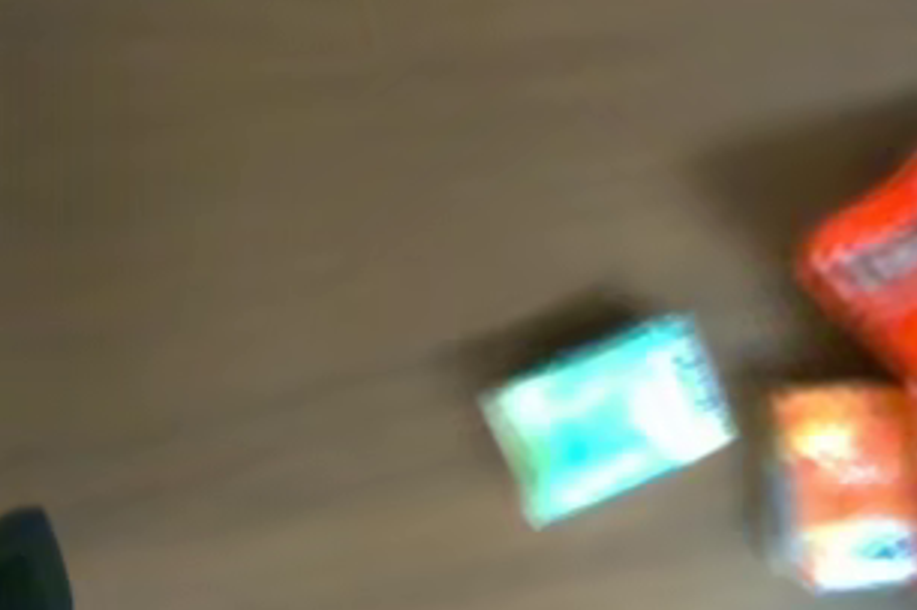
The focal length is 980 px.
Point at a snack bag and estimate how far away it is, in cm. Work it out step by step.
Position in the image: (846, 503)
Edges: (834, 387), (854, 587)
Size in the image = sqrt((854 - 834)^2 + (587 - 387)^2) = 201 px
Real size ≈ 7.7 cm
Depth = focal length * real size / size in the image = 980 * 7.7 / 201 = 37.5 cm
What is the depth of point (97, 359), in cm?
37.5
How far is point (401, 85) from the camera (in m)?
0.40
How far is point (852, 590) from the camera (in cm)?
40.0
